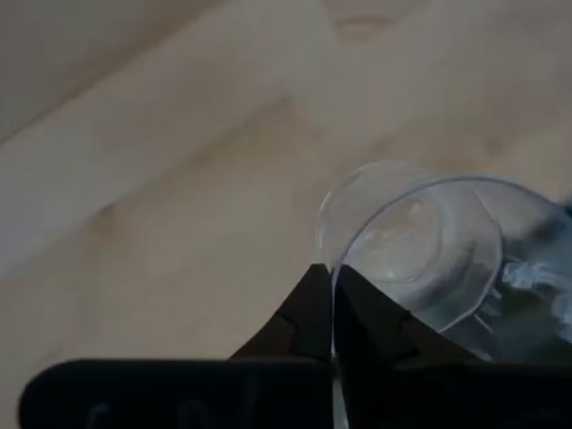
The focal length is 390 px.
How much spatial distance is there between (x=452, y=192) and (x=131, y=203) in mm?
158

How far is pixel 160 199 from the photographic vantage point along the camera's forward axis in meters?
0.19

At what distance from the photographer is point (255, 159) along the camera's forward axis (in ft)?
0.62

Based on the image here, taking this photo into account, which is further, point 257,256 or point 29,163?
point 257,256

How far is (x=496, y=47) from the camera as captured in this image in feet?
0.64

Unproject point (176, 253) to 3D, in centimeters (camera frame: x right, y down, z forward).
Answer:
(-5.5, 2.0, 19.7)

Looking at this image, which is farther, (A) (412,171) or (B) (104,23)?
(A) (412,171)

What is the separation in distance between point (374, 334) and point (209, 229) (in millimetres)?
142

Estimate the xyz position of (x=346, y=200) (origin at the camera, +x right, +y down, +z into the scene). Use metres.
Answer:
(0.032, -0.007, 0.204)

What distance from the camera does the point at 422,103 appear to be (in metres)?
0.20

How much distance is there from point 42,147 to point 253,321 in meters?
0.14

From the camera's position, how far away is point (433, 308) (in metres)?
0.20

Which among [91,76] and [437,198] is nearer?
[91,76]

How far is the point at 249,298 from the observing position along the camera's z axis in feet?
0.70

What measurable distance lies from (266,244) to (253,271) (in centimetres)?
1.7

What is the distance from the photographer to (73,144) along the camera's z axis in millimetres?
172

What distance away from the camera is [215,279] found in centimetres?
20.6
